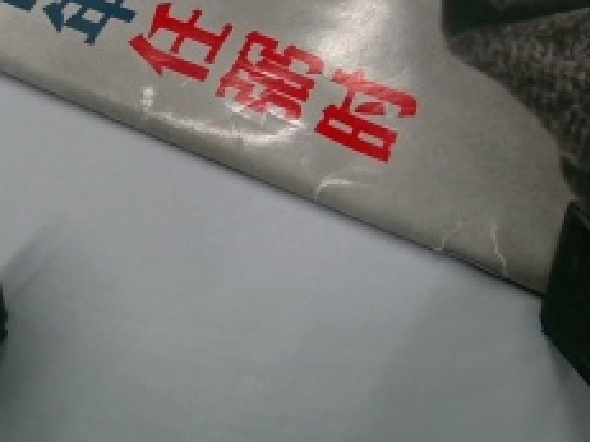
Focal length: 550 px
Measured from the camera, the closer of the spot at [6, 236] and the cover located at [409, 37] is the spot at [6, 236].
In the comparison between the spot at [461, 34] and the spot at [75, 241], the closer to the camera is the spot at [75, 241].
Between the spot at [491, 144] and the spot at [420, 422], the more distant from the lens is the spot at [491, 144].
The z-distance from the camera to the spot at [210, 297] is 9.6cm.
The distance of the spot at [16, 266] from the cover located at [409, 37] is about 9.2cm.
